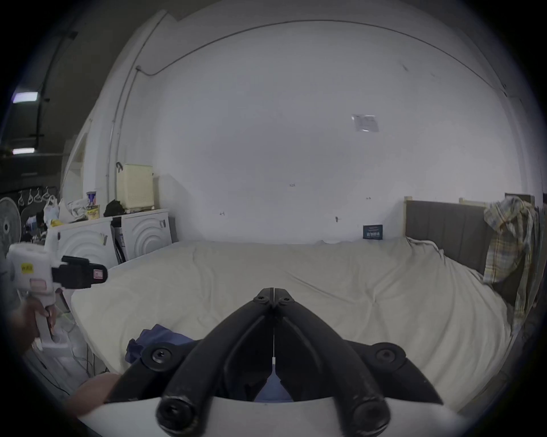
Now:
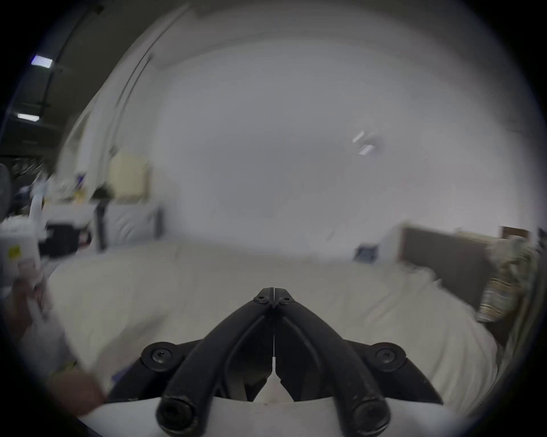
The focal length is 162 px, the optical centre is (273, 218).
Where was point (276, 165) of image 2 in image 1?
[277, 157]
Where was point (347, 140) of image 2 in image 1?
[341, 126]
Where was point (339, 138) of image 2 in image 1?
[334, 125]
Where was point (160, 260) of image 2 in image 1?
[180, 259]
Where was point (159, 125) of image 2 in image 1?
[158, 135]
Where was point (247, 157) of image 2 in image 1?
[249, 154]
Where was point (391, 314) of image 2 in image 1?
[397, 283]
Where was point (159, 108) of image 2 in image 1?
[155, 118]
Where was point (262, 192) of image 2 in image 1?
[267, 185]
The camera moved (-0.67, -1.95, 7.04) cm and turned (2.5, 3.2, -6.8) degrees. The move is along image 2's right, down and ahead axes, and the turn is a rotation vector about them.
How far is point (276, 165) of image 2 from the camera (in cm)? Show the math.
Same point in image 1: (277, 157)
Lens distortion: small
With the camera's turn undone = (277, 157) rotated by (-2.5, -3.2, 6.8) degrees = (275, 165)
Disparity in x = 275 − 276 = -1 px, too small to triangulate
Depth by eye ≈ 122.9 cm
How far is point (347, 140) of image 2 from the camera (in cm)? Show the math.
Same point in image 1: (341, 126)
Lens distortion: too large to triangulate
Depth by eye ≈ 110.9 cm
